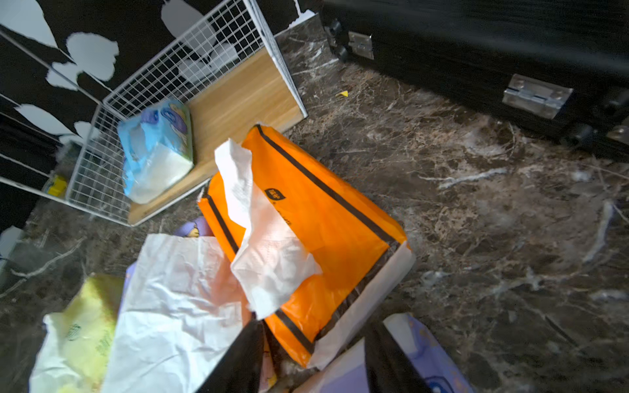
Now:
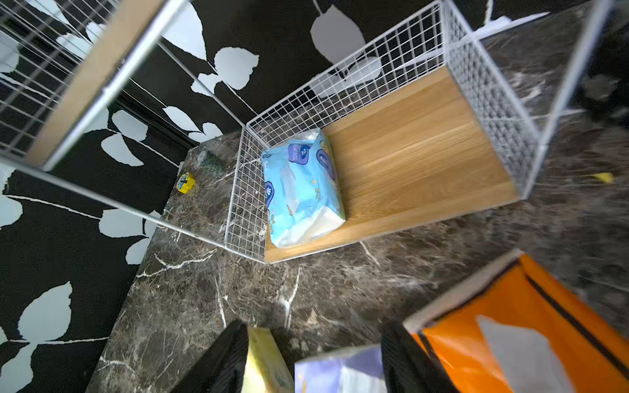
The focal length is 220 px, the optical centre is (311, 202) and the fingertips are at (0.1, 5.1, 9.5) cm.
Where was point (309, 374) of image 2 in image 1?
[132, 267]
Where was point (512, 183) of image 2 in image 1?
[297, 107]
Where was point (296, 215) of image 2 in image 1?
[141, 160]
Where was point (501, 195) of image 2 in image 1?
[291, 115]
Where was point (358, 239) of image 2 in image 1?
[206, 177]
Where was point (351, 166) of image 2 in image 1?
[204, 124]
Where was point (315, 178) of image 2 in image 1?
[161, 129]
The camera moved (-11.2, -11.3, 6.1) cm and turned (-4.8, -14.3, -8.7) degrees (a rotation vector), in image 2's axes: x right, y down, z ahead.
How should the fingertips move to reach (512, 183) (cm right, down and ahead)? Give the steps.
In image 1: (297, 107)
Lens distortion: small
Corrected for the turn = (297, 107) rotated by (4.8, 14.3, 8.7) degrees = (370, 85)
Shift in x = 370 - 512 = -142 px
Pixels from centre = 370 - 311 = 59 px
Depth = (focal length * move right - pixels from centre * move ahead) / shift = (220 * (-11.2) - 59 * 6.1) / (-142) = (-2464 - 359.9) / (-142) = -2823.9 / (-142) = 19.9 cm
Right of the camera = (x - centre x) * depth / focal length = (512 - 311) * 19.9 / 220 = 18.2 cm
Down from the camera = (y - centre y) * depth / focal length = (183 - 202) * 19.9 / 220 = -1.7 cm
Offset = (right, down, depth) - fingertips = (18.2, -1.7, 19.9) - (0.1, 5.1, 9.5) = (18.1, -6.8, 10.4) cm
Between the fingers? no
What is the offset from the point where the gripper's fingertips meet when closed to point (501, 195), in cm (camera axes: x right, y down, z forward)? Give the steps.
In image 1: (291, 115)
Lens distortion: small
Corrected for the turn = (291, 115) rotated by (4.8, 14.3, 8.7) degrees = (362, 93)
Shift in x = 362 - 501 = -139 px
Pixels from centre = 362 - 311 = 51 px
Depth = (focal length * move right - pixels from centre * move ahead) / shift = (220 * (-11.2) - 51 * 6.1) / (-139) = (-2464 - 311.1) / (-139) = -2775.1 / (-139) = 20.0 cm
Right of the camera = (x - centre x) * depth / focal length = (501 - 311) * 20.0 / 220 = 17.3 cm
Down from the camera = (y - centre y) * depth / focal length = (195 - 202) * 20.0 / 220 = -0.6 cm
Offset = (right, down, depth) - fingertips = (17.3, -0.6, 20.0) - (0.1, 5.1, 9.5) = (17.2, -5.7, 10.5) cm
Between the fingers? no
